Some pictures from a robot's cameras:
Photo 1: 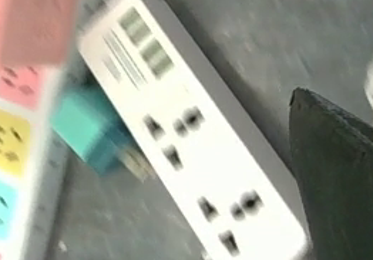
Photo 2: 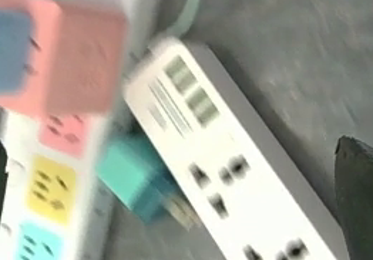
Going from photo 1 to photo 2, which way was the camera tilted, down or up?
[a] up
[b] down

[a] up

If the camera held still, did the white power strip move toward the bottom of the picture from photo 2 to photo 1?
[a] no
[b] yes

[a] no

